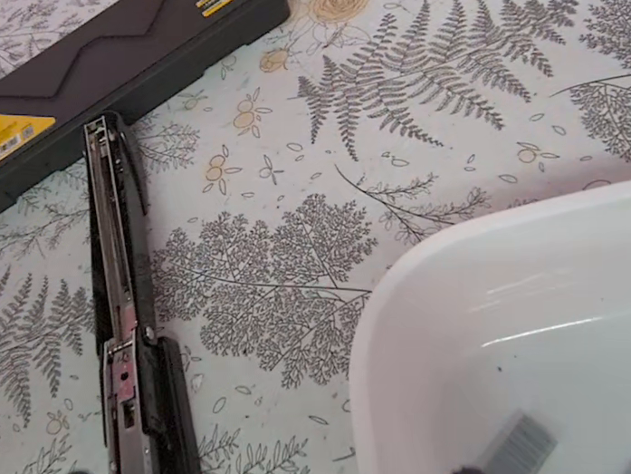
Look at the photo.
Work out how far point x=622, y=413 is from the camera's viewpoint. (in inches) About 9.0 in
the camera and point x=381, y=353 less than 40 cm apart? Yes
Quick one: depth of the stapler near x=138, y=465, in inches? About 9.7 in
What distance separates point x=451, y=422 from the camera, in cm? About 24.5 cm
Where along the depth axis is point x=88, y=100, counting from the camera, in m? About 0.364 m
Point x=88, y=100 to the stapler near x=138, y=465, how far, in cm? About 21.4 cm
